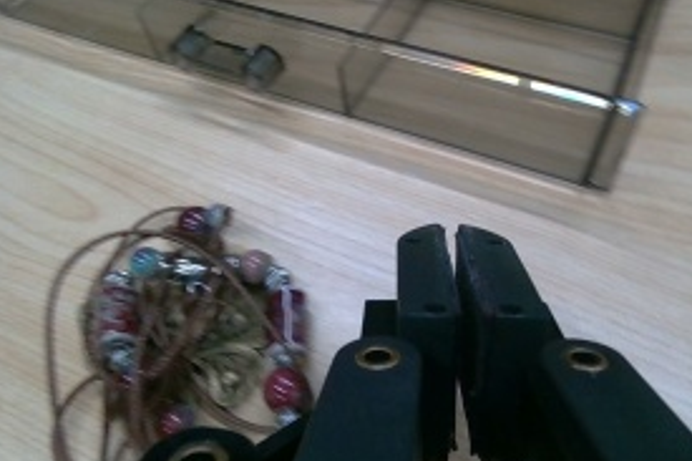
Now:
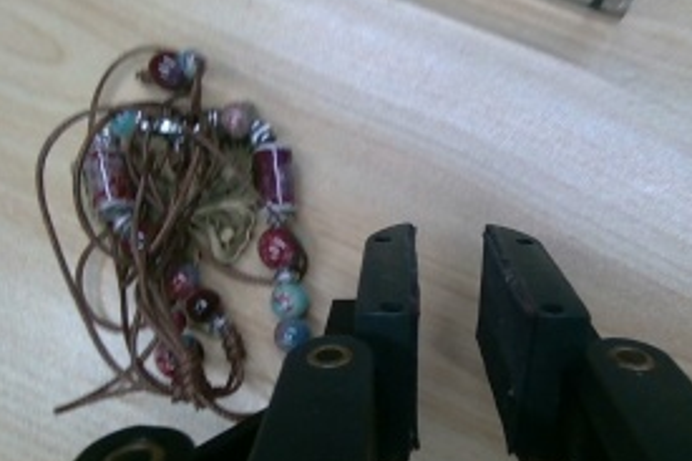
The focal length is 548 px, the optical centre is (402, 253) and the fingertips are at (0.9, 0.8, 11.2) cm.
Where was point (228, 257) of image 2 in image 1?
[228, 401]
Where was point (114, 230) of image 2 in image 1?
[110, 366]
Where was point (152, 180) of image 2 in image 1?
[160, 318]
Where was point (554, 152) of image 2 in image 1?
[562, 302]
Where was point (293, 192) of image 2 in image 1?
[303, 334]
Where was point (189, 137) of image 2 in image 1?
[206, 276]
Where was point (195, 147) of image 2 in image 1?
[210, 288]
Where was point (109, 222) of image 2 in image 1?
[106, 358]
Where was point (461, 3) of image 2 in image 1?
[466, 180]
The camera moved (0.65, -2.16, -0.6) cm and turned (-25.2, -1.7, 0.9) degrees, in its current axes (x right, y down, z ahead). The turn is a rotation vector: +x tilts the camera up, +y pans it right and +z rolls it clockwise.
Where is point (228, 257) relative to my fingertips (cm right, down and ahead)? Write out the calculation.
Same point in image 1: (228, 401)
Lens distortion: small
Without the rotation = (228, 401) rotated by (25.2, 1.7, -0.9) degrees = (250, 158)
Parallax in y = 158 − 257 = -99 px
Pixels from centre = 158 − 253 = -95 px
Depth = (focal length × move down − pixels from centre × move ahead) ÷ parallax = (548 × (-2.16) − (-95) × (-0.6)) ÷ (-99) = (-1183.68 − 57) ÷ (-99) = -1240.68 ÷ (-99) = 12.5 cm
Right of the camera = (x − centre x) × depth ÷ focal length = (228 − 402) × 12.5 ÷ 548 = -4.0 cm
Down from the camera = (y − centre y) × depth ÷ focal length = (257 − 253) × 12.5 ÷ 548 = 0.1 cm
From the fingertips = (right, down, depth) − fingertips = (-4.0, 0.1, 12.5) − (0.9, 0.8, 11.2) = (-4.9, -0.7, 1.3) cm
Is that point where the fingertips would close? maybe
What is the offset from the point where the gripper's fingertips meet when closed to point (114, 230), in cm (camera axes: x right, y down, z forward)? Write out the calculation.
Same point in image 1: (110, 366)
Lens distortion: small
Without the rotation = (110, 366) rotated by (25.2, 1.7, -0.9) degrees = (129, 126)
Parallax in y = 126 − 230 = -104 px
Pixels from centre = 126 − 253 = -127 px
Depth = (focal length × move down − pixels from centre × move ahead) ÷ parallax = (548 × (-2.16) − (-127) × (-0.6)) ÷ (-104) = (-1183.68 − 76.2) ÷ (-104) = -1259.88 ÷ (-104) = 12.1 cm
Right of the camera = (x − centre x) × depth ÷ focal length = (114 − 402) × 12.1 ÷ 548 = -6.4 cm
Down from the camera = (y − centre y) × depth ÷ focal length = (230 − 253) × 12.1 ÷ 548 = -0.5 cm
From the fingertips = (right, down, depth) − fingertips = (-6.4, -0.5, 12.1) − (0.9, 0.8, 11.2) = (-7.3, -1.3, 0.9) cm
Is that point where the fingertips would close? no
